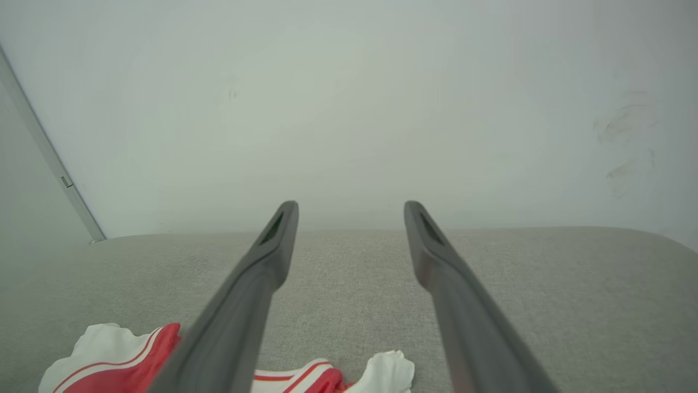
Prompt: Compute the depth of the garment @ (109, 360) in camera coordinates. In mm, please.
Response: Maybe 246 mm.

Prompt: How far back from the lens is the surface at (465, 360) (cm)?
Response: 6.0 cm from the camera.

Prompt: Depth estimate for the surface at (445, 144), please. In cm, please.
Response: Its depth is about 52.7 cm.

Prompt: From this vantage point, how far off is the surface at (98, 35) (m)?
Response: It's roughly 0.575 m from the lens.

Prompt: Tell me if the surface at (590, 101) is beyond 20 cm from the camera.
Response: Yes.

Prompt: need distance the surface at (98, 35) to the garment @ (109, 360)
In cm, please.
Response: It comes to 70.8 cm.

